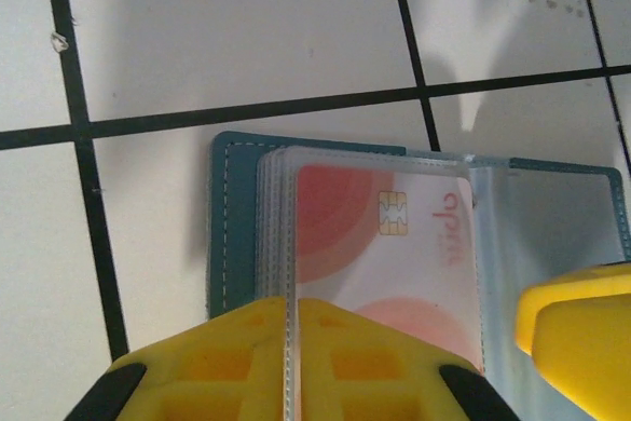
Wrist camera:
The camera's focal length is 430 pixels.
| TCP advance needed to reach the salmon card | 0.018 m |
| the salmon card L-R distance from jaws | 0.024 m to the right |
